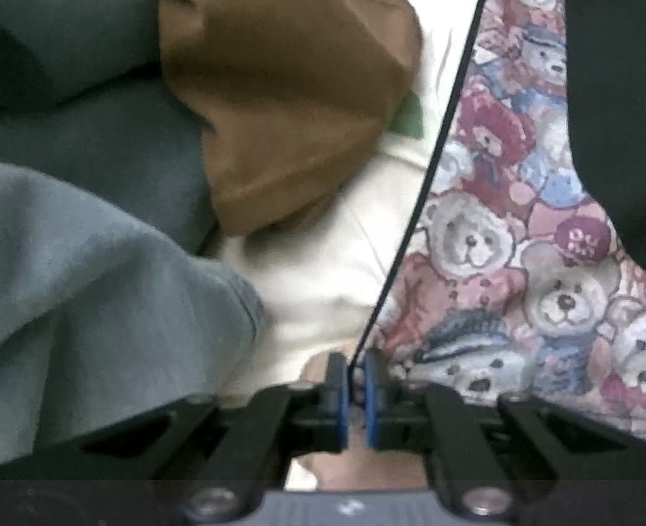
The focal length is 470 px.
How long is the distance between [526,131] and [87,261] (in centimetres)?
21.8

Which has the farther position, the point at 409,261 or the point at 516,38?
the point at 516,38

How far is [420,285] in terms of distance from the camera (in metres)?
0.209

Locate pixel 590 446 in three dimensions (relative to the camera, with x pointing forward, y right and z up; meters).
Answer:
(0.071, 0.048, -0.034)

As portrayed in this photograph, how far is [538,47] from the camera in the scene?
253 millimetres

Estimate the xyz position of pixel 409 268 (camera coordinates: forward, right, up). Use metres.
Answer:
(0.211, 0.039, -0.003)

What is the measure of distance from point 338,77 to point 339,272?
0.293 ft

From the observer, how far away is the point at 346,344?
208 mm

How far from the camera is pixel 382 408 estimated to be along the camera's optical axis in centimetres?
10.3

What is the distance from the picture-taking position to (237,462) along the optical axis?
7.0 cm

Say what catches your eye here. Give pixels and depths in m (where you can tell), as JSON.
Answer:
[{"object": "white bedsheet", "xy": [331, 263], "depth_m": 0.220}, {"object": "teddy-bear print panel", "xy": [519, 251], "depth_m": 0.209}, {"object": "crumpled brown garment", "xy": [267, 17], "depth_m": 0.175}, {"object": "grey-green garment", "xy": [9, 188]}]

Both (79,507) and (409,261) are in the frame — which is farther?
(409,261)

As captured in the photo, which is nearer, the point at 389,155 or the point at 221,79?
the point at 221,79

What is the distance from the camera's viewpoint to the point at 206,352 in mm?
174

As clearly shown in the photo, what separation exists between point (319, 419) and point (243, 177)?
13.4 centimetres

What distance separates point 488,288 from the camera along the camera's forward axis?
205mm

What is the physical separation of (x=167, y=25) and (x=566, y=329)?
8.61 inches

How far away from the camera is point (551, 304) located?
19.6 centimetres
